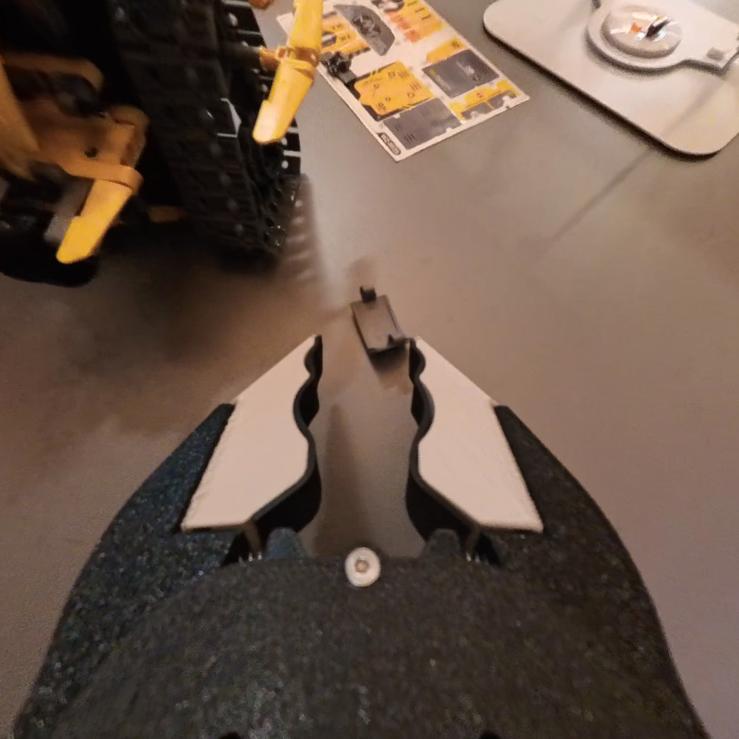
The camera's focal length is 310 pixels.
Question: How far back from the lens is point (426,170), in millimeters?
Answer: Somewhere near 226 mm.

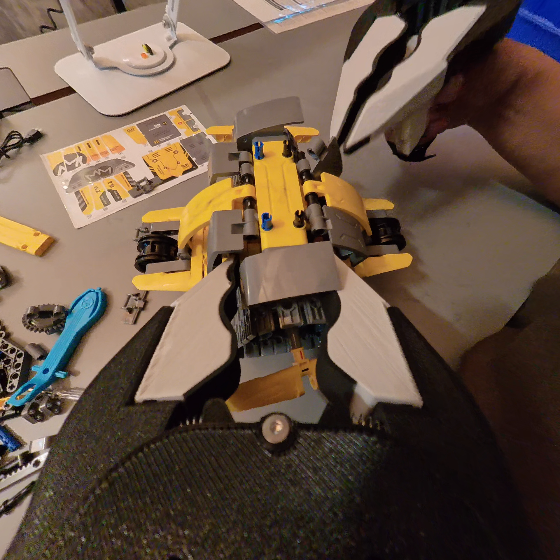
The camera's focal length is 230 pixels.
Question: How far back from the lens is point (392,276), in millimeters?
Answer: Somewhere near 248 mm.

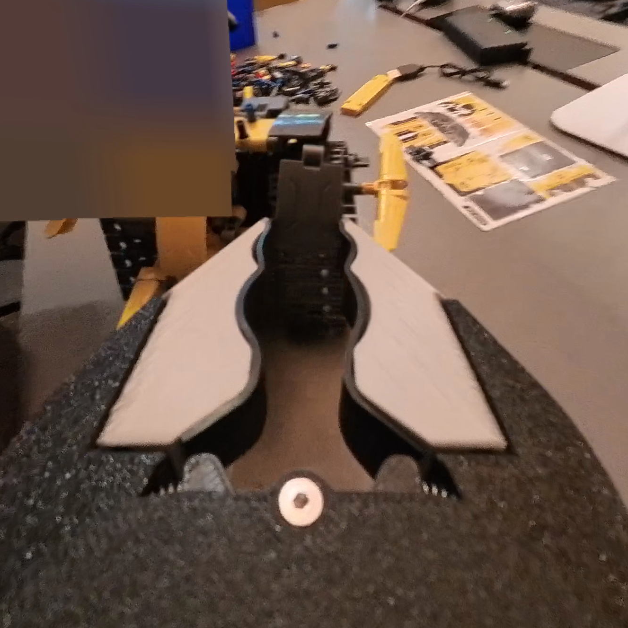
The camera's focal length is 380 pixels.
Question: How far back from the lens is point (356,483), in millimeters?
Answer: Somewhere near 205 mm.

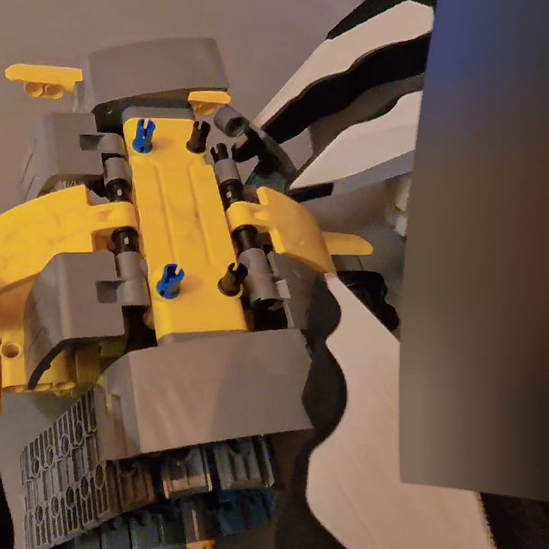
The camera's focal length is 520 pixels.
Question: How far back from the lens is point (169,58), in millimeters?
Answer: Somewhere near 169 mm.

